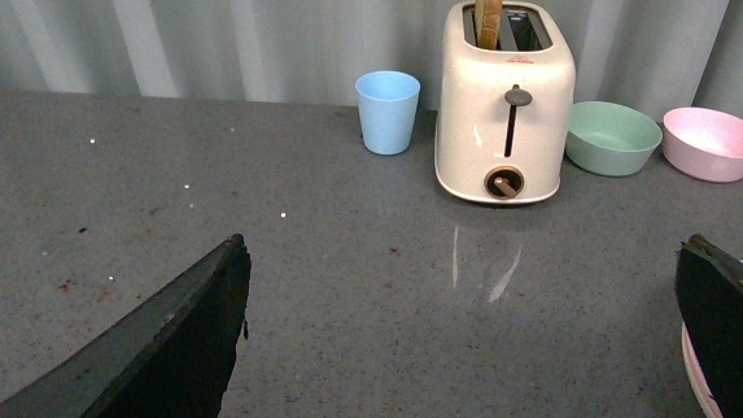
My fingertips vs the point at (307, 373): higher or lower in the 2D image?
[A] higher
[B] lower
A

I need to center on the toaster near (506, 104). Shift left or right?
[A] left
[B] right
B

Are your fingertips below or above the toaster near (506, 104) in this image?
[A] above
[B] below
B

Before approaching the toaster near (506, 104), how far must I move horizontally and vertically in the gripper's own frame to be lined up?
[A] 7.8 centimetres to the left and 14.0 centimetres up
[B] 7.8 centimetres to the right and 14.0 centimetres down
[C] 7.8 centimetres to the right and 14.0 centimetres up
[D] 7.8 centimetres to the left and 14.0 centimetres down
B

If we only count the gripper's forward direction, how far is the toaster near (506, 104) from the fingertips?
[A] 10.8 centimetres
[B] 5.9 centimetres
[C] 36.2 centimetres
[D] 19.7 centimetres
C

